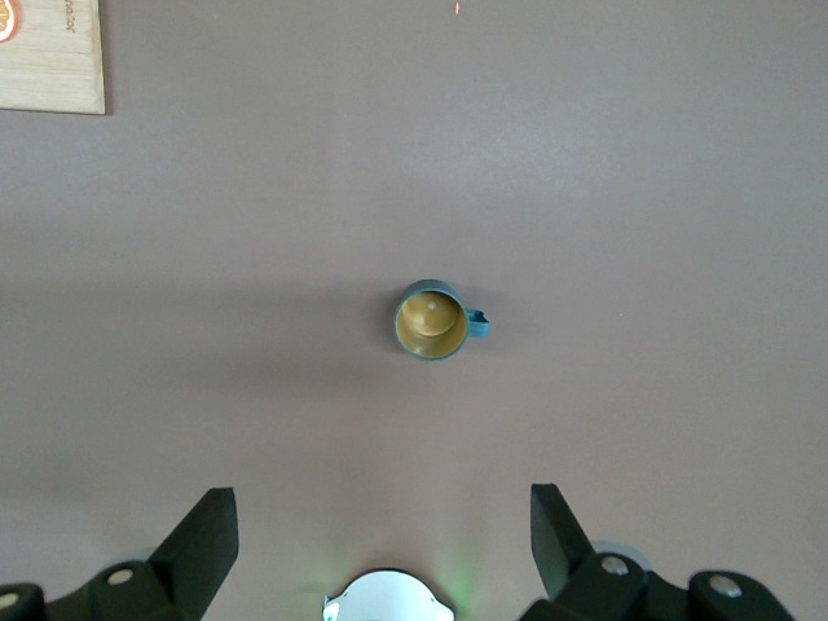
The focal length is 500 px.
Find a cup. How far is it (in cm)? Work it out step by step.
Position in the image: (435, 324)
Edge pixels: (416, 283), (454, 353)
Span in the image = √((454 - 416)² + (353 - 283)²) = 80 px
Physical span ≈ 9.8 cm
Depth = focal length × physical span / span in the image = 500 × 9.8 / 80 = 61.2 cm
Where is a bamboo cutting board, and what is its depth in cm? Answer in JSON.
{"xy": [49, 57], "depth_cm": 58.8}
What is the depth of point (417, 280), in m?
0.63
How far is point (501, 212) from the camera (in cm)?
61.2
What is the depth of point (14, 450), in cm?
69.7
